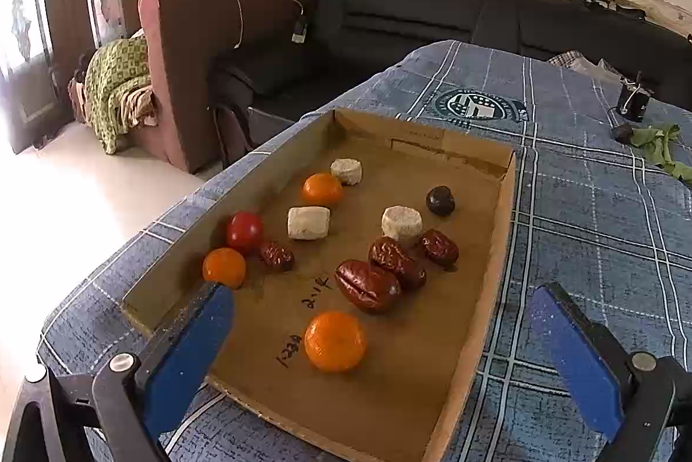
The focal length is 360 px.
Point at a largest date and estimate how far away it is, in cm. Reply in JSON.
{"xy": [367, 285], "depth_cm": 21.6}
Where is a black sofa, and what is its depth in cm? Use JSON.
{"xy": [501, 20], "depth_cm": 127.7}
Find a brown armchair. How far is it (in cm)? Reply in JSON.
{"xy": [209, 44], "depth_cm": 131.7}
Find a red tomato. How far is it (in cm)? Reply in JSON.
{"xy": [244, 230], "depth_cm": 25.3}
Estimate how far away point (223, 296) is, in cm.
9.9
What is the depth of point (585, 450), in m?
0.144
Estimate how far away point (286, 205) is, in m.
0.309
